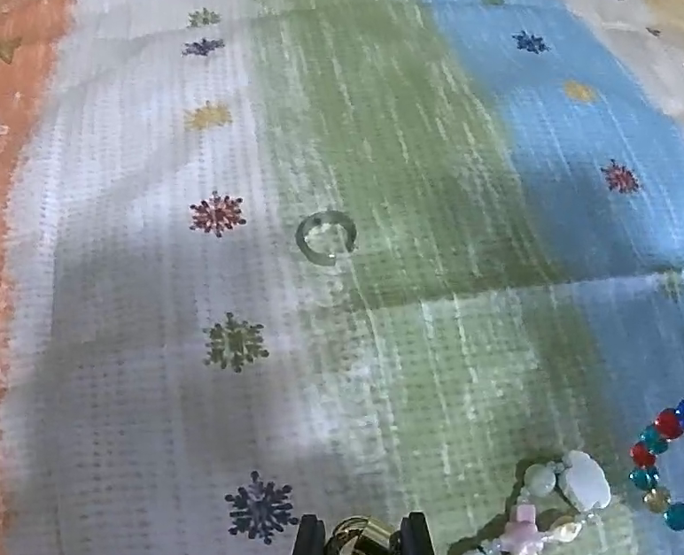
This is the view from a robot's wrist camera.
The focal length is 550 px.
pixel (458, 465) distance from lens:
17.2 centimeters
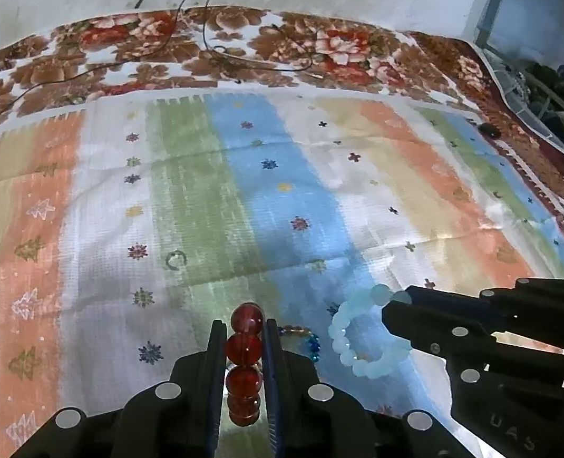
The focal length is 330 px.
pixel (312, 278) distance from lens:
35.2 centimeters
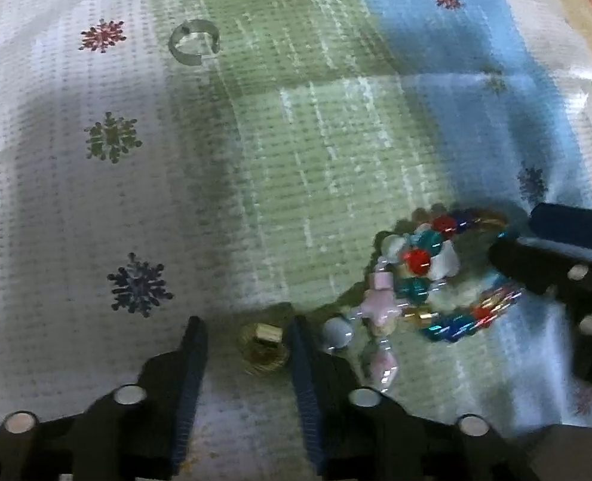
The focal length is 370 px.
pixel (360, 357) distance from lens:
12.5 centimeters
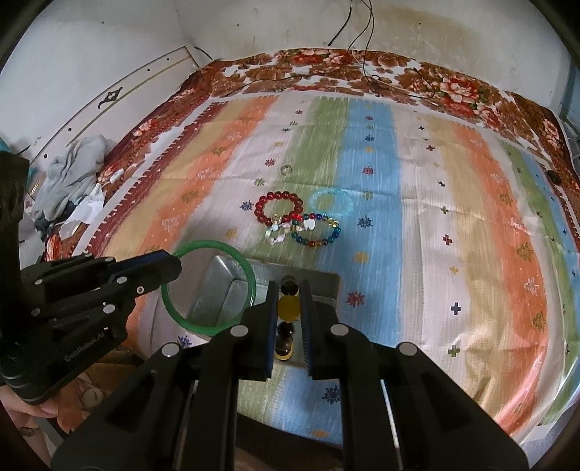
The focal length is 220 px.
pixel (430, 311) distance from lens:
22.7 centimeters
